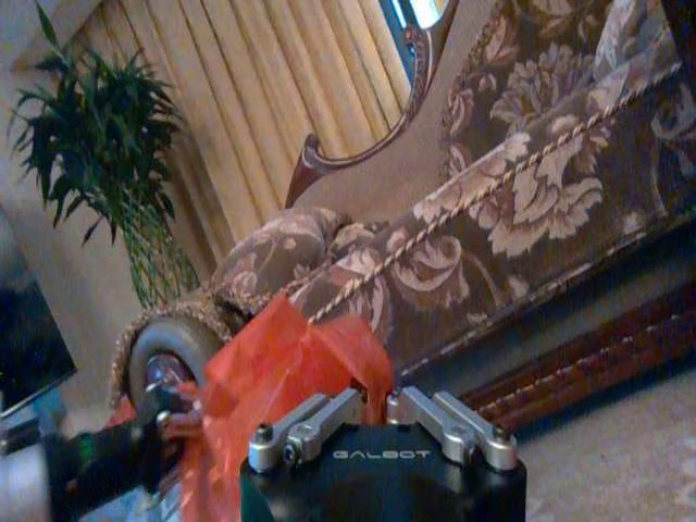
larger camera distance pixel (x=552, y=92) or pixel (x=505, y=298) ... pixel (x=552, y=92)
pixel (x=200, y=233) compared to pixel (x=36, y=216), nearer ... pixel (x=36, y=216)
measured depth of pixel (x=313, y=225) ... 1.22 m
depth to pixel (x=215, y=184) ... 2.50 m
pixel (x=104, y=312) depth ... 2.22 m
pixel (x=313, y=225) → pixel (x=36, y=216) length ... 1.89 m
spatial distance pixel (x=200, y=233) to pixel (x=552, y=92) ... 2.30 m
